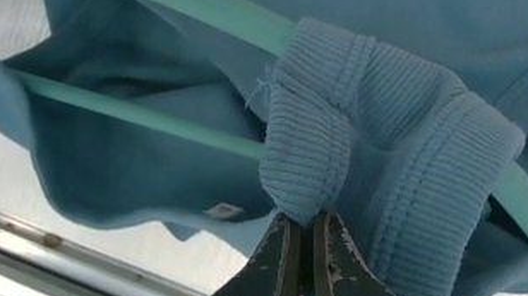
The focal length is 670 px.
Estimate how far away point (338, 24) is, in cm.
28.0
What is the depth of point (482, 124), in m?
0.156
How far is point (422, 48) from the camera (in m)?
0.277
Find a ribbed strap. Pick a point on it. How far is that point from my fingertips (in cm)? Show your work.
Where the fingertips would meet: at (308, 227), depth ~ 14.9 cm
Ribbed strap: at (378, 132), depth ~ 15.9 cm
Forward = object depth - fingertip depth = 15.9 - 14.9 = 1.0 cm
Right of the fingertips ~ 1.6 cm
Down from the fingertips ~ -2.1 cm
Straight-line distance = sqrt(forward**2 + right**2 + down**2) = sqrt(1.0**2 + 1.6**2 + (-2.1)**2) = 2.8 cm
